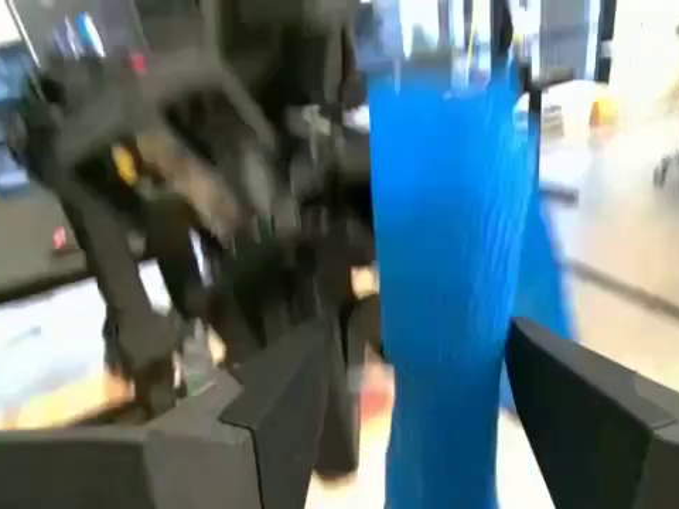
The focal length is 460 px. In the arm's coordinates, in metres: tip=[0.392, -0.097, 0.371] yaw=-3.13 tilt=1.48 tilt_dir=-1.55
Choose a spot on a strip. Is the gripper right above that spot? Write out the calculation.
Strip: at (447, 284)
Where the gripper would land: (420, 334)
Gap right in the image ≈ 0.006 m
Gap up in the image ≈ -0.011 m (as if seen from straight overhead; perspective puts the point's pixel above the landing spot)
Image right, in the arm's axes = (cos(yaw), sin(yaw)) = (cos(-3.13), sin(-3.13)) = (-1.000, -0.012)
Image up, in the arm's axes = (-sin(yaw), cos(yaw)) = (0.012, -1.000)
Move = gap right × image right + gap up × image up = 0.006 × (-1.000, -0.012) + (-0.011) × (0.012, -1.000) = (-0.006, 0.011) m
Goal = tip + move = (0.392, -0.097) + (-0.006, 0.011) = (0.386, -0.086) m
Length of the move = √((-0.006)² + 0.011²) = 0.013 m
Lined up (within 0.02 m)? 0.013 < 0.02, so yes
